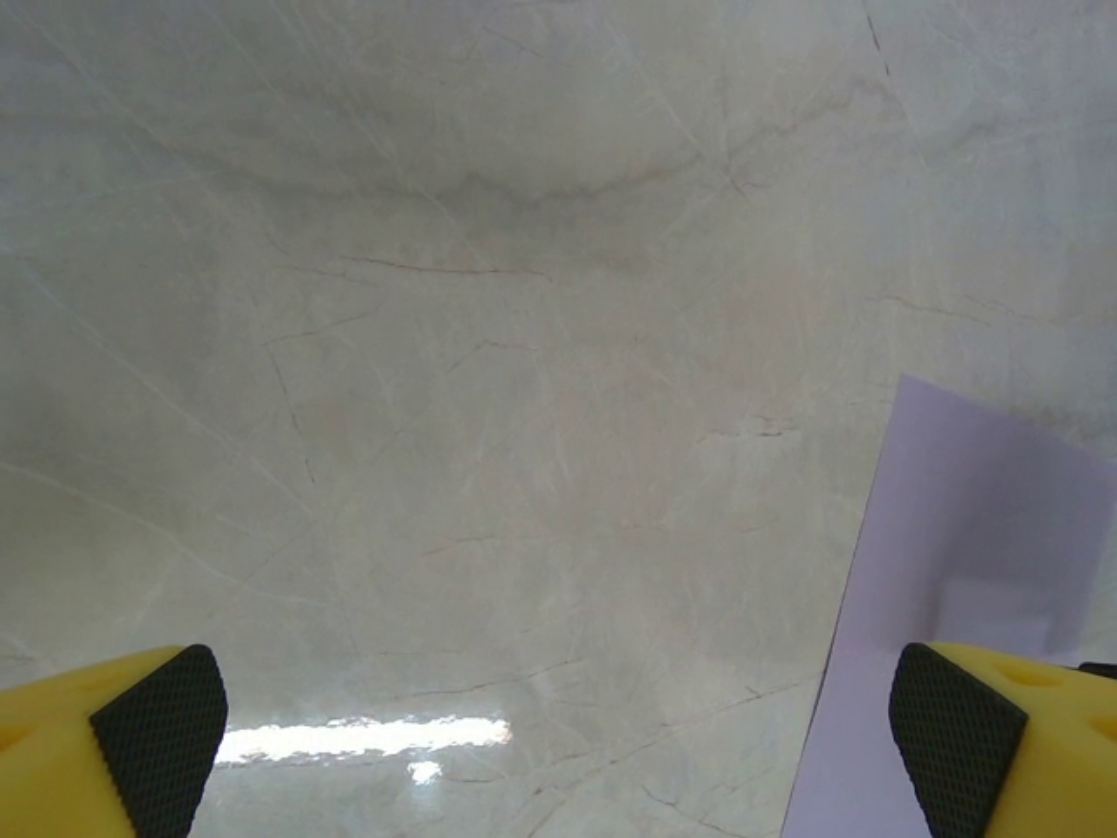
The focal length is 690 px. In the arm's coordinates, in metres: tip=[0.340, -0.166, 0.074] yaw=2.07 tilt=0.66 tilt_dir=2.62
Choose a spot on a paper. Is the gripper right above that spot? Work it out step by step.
Paper: pixel (986, 514)
Spot straight below the gripper: (401, 565)
Offset right in the picture ≈ 0.234 m
Offset up in the picture ≈ -0.025 m (measured in the arm's xy plane; from this camera angle, the point appears above the landing spot)
Picture right, in the arm's axes = (cos(yaw), sin(yaw)) = (cos(2.07), sin(2.07)) = (-0.479, 0.878)
Picture up, in the arm's axes = (-sin(yaw), cos(yaw)) = (-0.878, -0.479)
Move = offset right × picture right + offset up × picture up = 0.234 × (-0.479, 0.878) + (-0.025) × (-0.878, -0.479) = (-0.090, 0.217) m
New position = tip + move = (0.340, -0.166) + (-0.090, 0.217) = (0.250, 0.051) m
Length of the move = √((-0.090)² + 0.217²) = 0.235 m
Lined up (within 0.02 m)? 0.235 ≥ 0.02, so no
